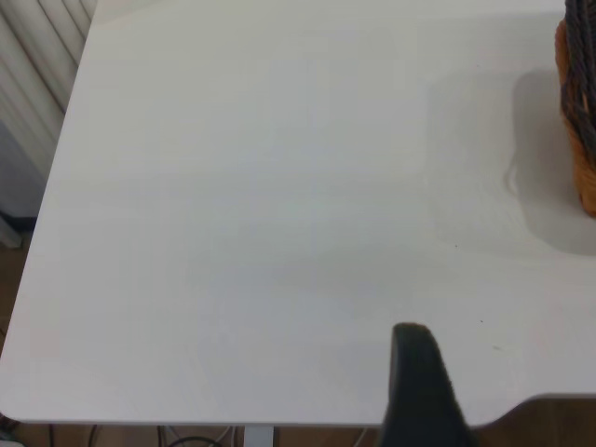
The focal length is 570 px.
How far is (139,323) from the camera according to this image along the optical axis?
1.618 ft

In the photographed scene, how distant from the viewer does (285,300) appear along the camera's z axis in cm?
49.8

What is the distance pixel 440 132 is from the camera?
57.3cm

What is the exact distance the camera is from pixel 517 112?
57.4cm

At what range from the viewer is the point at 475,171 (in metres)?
0.547

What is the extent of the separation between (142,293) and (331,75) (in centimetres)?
30.0

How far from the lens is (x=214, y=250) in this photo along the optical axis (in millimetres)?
522

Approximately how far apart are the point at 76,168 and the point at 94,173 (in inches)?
0.79

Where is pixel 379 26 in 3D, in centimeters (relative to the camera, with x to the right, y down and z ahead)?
(8.4, -22.8, 64.1)

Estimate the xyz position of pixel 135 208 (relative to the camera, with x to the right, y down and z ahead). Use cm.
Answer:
(-16.1, -2.1, 54.5)

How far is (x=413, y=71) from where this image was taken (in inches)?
24.04

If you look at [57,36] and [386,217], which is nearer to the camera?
[386,217]

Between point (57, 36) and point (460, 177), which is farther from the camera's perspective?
point (57, 36)

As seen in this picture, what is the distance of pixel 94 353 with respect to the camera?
0.483 meters

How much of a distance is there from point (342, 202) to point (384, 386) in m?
0.174

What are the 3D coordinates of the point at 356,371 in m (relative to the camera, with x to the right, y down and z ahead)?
(0.043, 0.116, 0.469)

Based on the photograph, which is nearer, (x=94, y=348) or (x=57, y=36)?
(x=94, y=348)

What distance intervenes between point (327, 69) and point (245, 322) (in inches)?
11.52

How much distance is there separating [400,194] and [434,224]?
0.044 metres

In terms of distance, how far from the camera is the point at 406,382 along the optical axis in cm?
9.9

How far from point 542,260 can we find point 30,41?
0.688m
